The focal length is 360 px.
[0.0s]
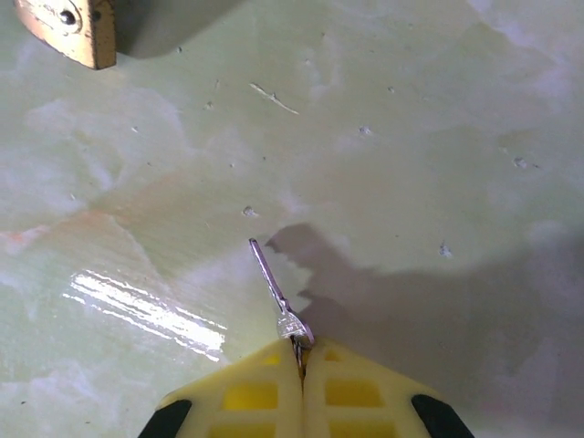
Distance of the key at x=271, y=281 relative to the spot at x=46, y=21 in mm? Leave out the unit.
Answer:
90
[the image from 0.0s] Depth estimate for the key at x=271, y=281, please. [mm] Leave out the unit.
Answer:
98
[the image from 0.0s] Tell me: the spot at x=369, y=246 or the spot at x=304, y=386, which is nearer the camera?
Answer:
spot at x=304, y=386
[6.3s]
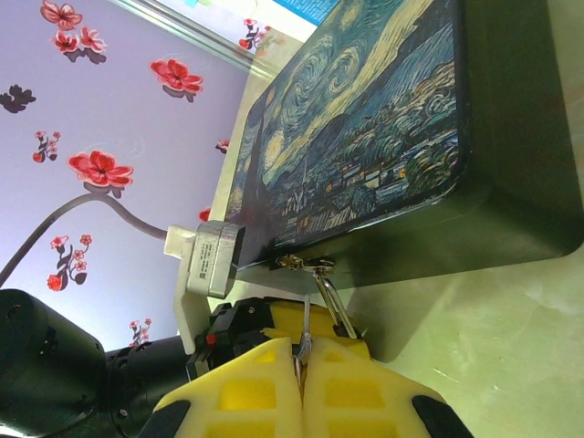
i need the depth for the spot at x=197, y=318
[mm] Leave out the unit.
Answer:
221
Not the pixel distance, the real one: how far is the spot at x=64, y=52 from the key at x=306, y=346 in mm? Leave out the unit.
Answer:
863
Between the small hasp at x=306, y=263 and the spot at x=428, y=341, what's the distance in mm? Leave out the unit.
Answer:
84
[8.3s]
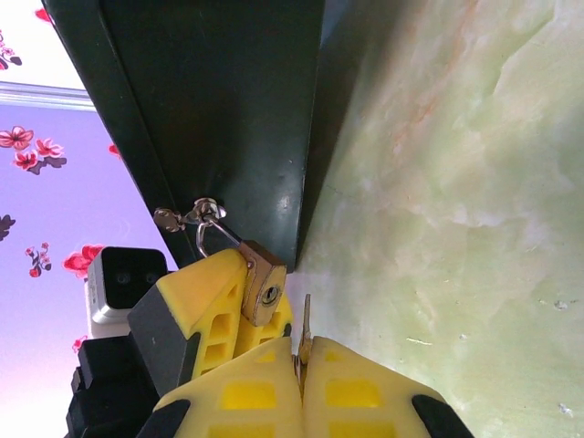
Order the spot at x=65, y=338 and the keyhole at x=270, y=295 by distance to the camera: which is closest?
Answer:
keyhole at x=270, y=295
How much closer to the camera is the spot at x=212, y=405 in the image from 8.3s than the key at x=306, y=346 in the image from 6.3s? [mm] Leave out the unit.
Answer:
23
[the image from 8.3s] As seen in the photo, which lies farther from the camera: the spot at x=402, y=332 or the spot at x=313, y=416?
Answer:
spot at x=402, y=332
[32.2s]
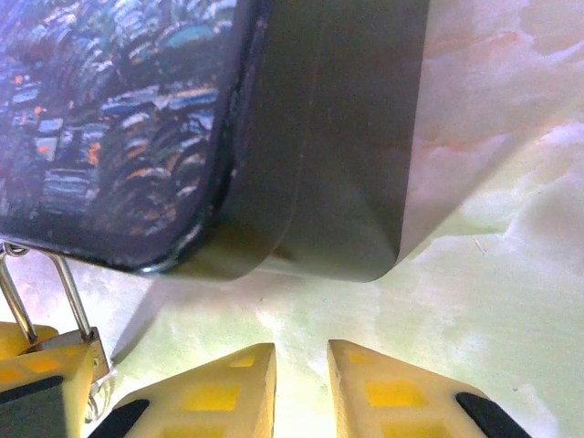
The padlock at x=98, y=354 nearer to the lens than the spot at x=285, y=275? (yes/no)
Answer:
no
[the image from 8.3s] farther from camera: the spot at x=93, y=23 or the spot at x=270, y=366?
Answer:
spot at x=93, y=23
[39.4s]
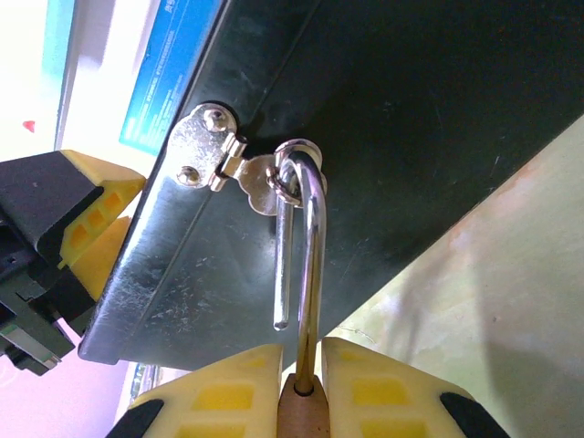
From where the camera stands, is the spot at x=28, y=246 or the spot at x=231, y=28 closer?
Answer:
spot at x=231, y=28
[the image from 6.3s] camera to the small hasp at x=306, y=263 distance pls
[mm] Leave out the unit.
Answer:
209
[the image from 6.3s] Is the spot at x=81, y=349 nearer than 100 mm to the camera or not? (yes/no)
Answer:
no
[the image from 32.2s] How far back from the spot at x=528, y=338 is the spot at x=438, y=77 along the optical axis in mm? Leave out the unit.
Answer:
25
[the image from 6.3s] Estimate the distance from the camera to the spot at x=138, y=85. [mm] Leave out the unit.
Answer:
772
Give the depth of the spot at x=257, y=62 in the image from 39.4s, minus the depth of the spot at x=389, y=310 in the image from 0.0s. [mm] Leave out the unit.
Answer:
-25
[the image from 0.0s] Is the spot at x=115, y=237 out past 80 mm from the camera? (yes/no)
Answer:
yes
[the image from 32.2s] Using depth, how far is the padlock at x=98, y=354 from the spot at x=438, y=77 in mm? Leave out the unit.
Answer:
183
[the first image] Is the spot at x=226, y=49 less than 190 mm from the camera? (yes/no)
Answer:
yes
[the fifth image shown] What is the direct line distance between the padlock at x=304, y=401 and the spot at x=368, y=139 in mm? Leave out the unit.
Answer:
62
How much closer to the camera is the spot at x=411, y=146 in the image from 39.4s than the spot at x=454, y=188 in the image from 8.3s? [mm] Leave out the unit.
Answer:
57
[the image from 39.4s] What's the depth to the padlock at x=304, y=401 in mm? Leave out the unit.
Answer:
79
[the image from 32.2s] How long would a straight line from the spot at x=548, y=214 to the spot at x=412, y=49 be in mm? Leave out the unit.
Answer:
63
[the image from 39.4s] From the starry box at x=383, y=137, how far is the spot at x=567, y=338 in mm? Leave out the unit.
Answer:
58
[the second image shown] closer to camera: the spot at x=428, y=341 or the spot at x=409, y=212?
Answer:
spot at x=409, y=212
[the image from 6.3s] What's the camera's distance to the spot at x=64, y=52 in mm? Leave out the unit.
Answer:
710
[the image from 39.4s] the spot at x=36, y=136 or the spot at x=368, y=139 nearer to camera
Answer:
spot at x=368, y=139
